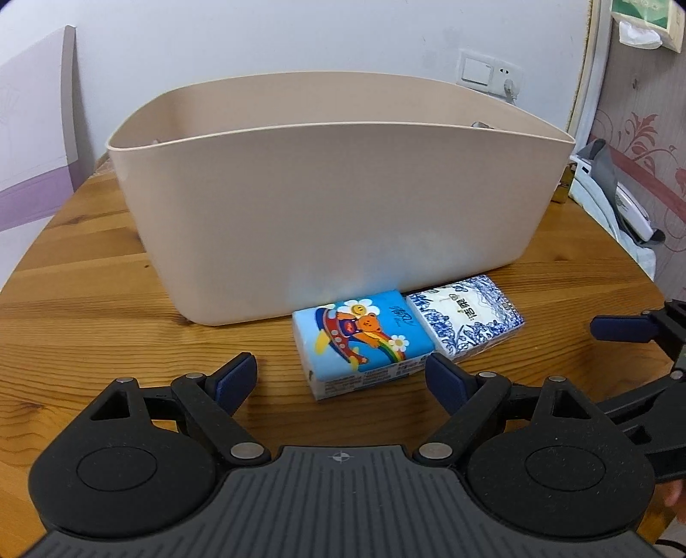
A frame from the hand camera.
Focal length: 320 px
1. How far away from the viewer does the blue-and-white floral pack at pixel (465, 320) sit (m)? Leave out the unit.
0.171
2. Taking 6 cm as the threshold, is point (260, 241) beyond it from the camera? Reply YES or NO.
YES
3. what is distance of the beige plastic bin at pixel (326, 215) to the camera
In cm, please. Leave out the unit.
13.5
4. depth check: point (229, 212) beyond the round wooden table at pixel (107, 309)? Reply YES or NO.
NO
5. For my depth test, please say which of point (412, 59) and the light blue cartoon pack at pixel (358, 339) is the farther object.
point (412, 59)
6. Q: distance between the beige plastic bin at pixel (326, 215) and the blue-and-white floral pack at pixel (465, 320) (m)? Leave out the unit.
0.098
